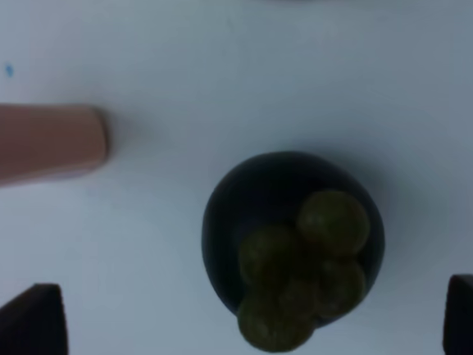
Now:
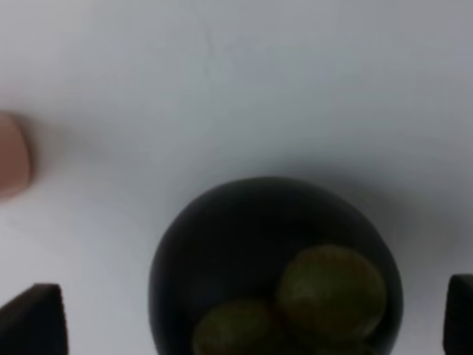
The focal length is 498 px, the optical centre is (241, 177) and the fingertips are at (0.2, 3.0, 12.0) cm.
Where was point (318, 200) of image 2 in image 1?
[320, 165]
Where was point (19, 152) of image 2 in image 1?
[100, 134]
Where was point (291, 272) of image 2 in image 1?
[305, 206]
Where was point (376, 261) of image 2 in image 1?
[365, 205]
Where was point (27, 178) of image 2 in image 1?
[103, 155]
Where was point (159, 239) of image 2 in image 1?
[209, 196]
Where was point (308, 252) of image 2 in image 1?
[317, 194]
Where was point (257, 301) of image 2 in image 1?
[282, 227]
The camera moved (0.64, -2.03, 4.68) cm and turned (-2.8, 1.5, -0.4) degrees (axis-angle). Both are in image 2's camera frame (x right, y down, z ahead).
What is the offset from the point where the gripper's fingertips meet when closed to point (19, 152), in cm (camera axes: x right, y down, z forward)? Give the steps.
In image 1: (100, 134)
Lens distortion: small
Corrected for the turn = (100, 134) rotated by (2.8, -1.5, 0.4) degrees = (85, 108)
Disparity in x = 85 - 19 = 66 px
Pixels from centre = 85 - 241 = -156 px
Depth = (focal length * move right - pixels from centre * move ahead) / disparity = (498 * 0.64 - (-156) * 4.68) / 66 = (318.72 - (-730.08)) / 66 = 1048.8 / 66 = 15.9 cm
Right of the camera = (x - centre x) * depth / focal length = (19 - 241) * 15.9 / 498 = -7.1 cm
Down from the camera = (y - centre y) * depth / focal length = (152 - 177) * 15.9 / 498 = -0.8 cm
Offset = (right, down, depth) - fingertips = (-7.1, -0.8, 15.9) - (0.2, 3.0, 12.0) = (-7.3, -3.8, 3.9) cm
Between the fingers? no
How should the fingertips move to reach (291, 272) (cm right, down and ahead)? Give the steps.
In image 1: (305, 206)
Lens distortion: small
Corrected for the turn = (305, 206) rotated by (2.8, -1.5, 0.4) degrees = (292, 182)
Disparity in y = 182 - 272 = -90 px
Pixels from centre = 182 - 177 = 5 px
Depth = (focal length * move down - pixels from centre * move ahead) / disparity = (498 * (-2.03) - 5 * 4.68) / (-90) = (-1010.94 - 23.4) / (-90) = -1034.34 / (-90) = 11.5 cm
Right of the camera = (x - centre x) * depth / focal length = (291 - 241) * 11.5 / 498 = 1.2 cm
Down from the camera = (y - centre y) * depth / focal length = (272 - 177) * 11.5 / 498 = 2.2 cm
Offset = (right, down, depth) - fingertips = (1.2, 2.2, 11.5) - (0.2, 3.0, 12.0) = (1.0, -0.8, -0.5) cm
Between the fingers? maybe
